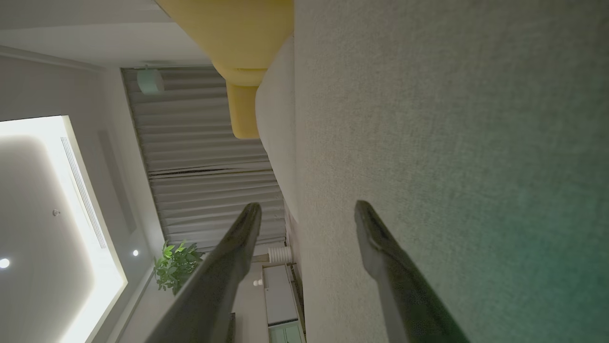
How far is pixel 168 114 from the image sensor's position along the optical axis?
3354 mm

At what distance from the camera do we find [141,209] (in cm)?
365.7

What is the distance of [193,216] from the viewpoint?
3927mm

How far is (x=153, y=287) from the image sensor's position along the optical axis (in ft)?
11.161

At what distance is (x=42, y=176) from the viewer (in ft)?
6.572

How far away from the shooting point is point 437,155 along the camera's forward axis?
10.2 centimetres

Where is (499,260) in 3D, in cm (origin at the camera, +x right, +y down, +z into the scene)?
(7.1, 2.6, 8.3)

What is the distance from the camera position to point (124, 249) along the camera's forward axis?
3.247 m

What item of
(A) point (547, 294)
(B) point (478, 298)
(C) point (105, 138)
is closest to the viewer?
(A) point (547, 294)

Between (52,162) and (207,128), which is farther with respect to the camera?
(207,128)

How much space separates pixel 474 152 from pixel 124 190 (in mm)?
4278

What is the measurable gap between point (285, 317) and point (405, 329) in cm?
275.2

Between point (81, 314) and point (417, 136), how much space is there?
346.4 cm

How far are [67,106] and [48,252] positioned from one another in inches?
61.57

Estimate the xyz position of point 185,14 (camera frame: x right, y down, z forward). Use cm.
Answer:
(-28.9, -42.8, 55.2)

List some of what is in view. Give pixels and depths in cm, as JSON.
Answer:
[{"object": "potted plant", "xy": [175, 267], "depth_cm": 315.1}]

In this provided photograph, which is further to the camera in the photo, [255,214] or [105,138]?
[105,138]

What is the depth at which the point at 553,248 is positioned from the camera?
6.6cm
